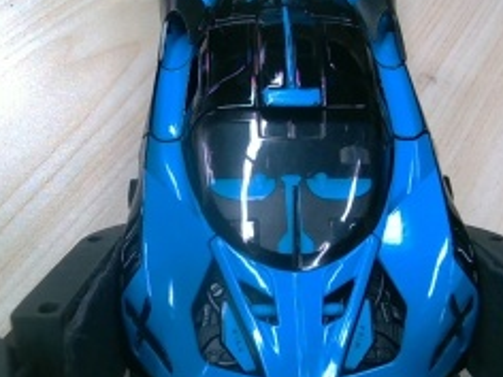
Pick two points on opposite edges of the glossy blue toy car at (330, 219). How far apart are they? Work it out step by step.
Real span ≈ 6.4 cm
Edges: (131, 219), (457, 219)
Apparent span = 457 - 131 = 326 px
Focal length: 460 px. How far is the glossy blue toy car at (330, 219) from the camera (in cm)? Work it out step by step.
Distance = focal length · real span / apparent span = 460 · 6.4 / 326 = 9.0 cm
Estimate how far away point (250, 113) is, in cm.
9.5
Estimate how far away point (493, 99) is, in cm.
14.2
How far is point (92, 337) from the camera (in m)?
0.068
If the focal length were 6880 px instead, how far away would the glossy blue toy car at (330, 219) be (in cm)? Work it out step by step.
Distance = focal length · real span / apparent span = 6880 · 6.4 / 326 = 135.1 cm
